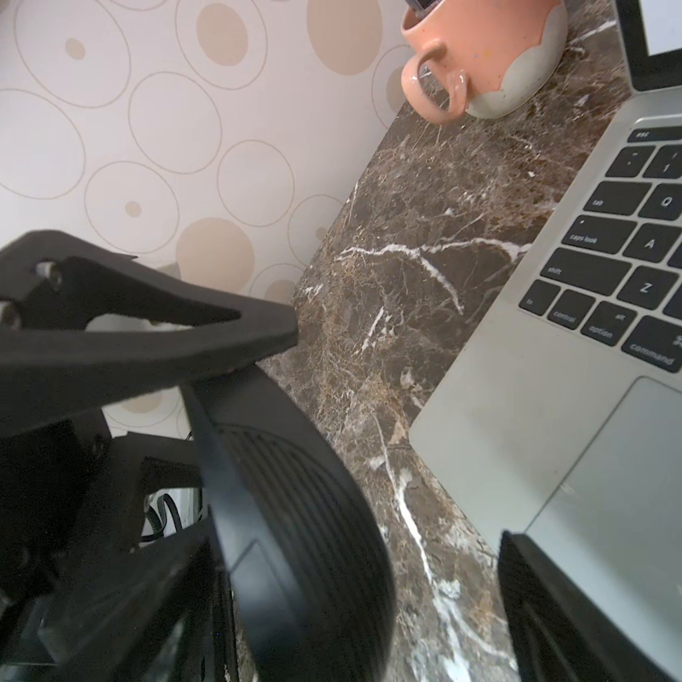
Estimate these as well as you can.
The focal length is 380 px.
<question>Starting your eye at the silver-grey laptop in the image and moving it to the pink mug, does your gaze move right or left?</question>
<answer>left</answer>
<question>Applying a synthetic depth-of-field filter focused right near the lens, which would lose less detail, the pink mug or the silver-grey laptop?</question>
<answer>the silver-grey laptop</answer>
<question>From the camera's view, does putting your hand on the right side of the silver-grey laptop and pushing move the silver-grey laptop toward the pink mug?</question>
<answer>yes</answer>
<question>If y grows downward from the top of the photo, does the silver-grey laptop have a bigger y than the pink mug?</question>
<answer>yes</answer>
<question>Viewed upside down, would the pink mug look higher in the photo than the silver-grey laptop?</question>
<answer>no</answer>
